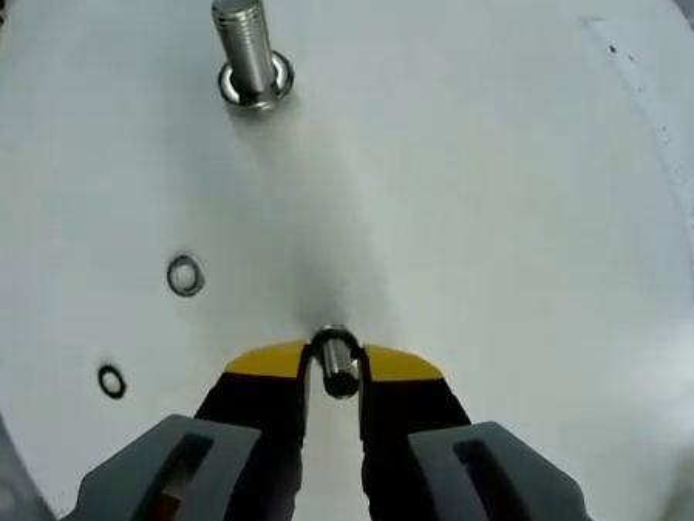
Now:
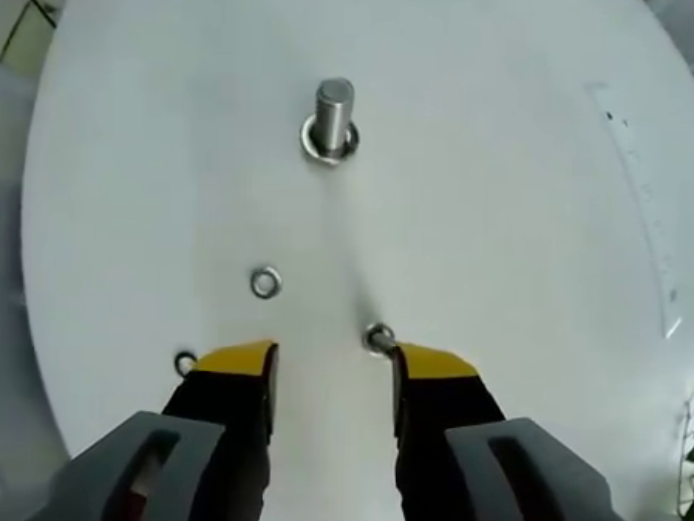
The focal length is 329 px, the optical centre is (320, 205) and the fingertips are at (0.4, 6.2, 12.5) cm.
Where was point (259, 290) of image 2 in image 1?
[178, 285]
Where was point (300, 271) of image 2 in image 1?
[227, 257]
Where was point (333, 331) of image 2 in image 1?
[276, 334]
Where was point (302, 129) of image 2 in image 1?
[222, 75]
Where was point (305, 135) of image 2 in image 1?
[226, 81]
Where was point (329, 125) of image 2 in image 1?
[244, 54]
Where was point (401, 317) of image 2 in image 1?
[370, 308]
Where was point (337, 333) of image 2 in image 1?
[283, 336]
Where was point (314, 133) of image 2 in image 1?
[235, 76]
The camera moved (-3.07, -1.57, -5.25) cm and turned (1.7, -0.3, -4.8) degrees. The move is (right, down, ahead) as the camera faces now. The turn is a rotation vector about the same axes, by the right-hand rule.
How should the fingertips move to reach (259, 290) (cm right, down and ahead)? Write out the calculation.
In image 1: (178, 285)
Lens distortion: too large to triangulate
Depth by eye: about 19.0 cm
Right of the camera: about -3.7 cm
Down from the camera: about 5.1 cm
Offset = (right, down, depth) - fingertips = (-3.7, 5.1, 19.0) - (0.4, 6.2, 12.5) = (-4.1, -1.1, 6.5) cm
Would the fingertips close on that exact spot? no
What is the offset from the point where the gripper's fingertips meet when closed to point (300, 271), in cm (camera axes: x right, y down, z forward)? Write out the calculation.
In image 1: (227, 257)
Lens distortion: small
Without the rotation = (227, 257) rotated by (-1.7, 0.3, 4.8) degrees = (224, 259)
Shift in x = 224 - 300 = -76 px
Pixels from centre = 224 - 320 = -96 px
Depth = (focal length * move right - pixels from centre * move ahead) / shift = (329 * (-3.07) - (-96) * (-5.25)) / (-76) = (-1010.03 - 504) / (-76) = -1514.03 / (-76) = 19.9 cm
Right of the camera = (x - centre x) * depth / focal length = (300 - 320) * 19.9 / 329 = -1.2 cm
Down from the camera = (y - centre y) * depth / focal length = (271 - 205) * 19.9 / 329 = 4.0 cm
Offset = (right, down, depth) - fingertips = (-1.2, 4.0, 19.9) - (0.4, 6.2, 12.5) = (-1.6, -2.2, 7.4) cm
Would the fingertips close on that exact spot? no
